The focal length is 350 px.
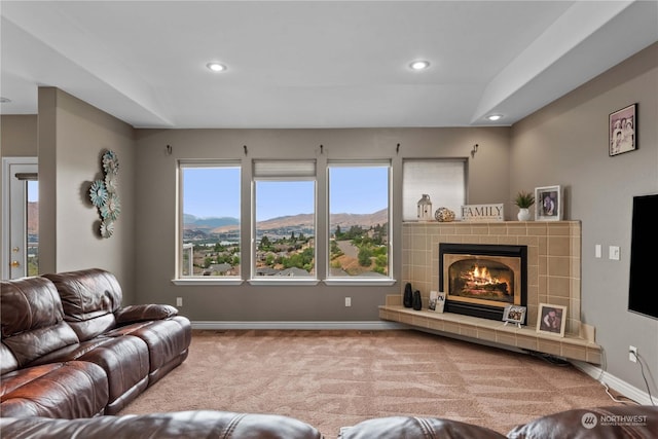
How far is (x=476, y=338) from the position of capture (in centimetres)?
393

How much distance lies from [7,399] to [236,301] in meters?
2.90

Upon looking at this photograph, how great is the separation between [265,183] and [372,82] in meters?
1.95

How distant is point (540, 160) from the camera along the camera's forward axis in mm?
3914

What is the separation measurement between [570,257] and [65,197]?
4.99 m

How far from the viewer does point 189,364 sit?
3.40m

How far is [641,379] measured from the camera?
2.65 metres

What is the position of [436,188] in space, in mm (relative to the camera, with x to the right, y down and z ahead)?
(1454, -418, 4684)

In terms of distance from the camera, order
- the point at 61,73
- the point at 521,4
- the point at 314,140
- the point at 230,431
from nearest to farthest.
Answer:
the point at 230,431 → the point at 521,4 → the point at 61,73 → the point at 314,140

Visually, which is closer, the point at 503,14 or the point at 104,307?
the point at 503,14

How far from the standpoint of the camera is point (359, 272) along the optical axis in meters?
4.74

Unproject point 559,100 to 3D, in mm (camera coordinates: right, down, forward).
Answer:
(2385, -1232, 3574)

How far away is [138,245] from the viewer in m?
4.66

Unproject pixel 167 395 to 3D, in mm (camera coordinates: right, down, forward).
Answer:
(-1290, 1400, 2756)

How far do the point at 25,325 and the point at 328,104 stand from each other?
3.44 m

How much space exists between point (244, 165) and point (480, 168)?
3.15 metres

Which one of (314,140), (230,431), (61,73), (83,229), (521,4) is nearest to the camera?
(230,431)

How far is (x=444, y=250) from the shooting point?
14.2ft

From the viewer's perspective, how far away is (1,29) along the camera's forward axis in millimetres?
2324

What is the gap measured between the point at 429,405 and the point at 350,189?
283cm

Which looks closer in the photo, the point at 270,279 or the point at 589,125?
the point at 589,125

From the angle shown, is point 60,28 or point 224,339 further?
point 224,339

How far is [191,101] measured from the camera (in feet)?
13.6
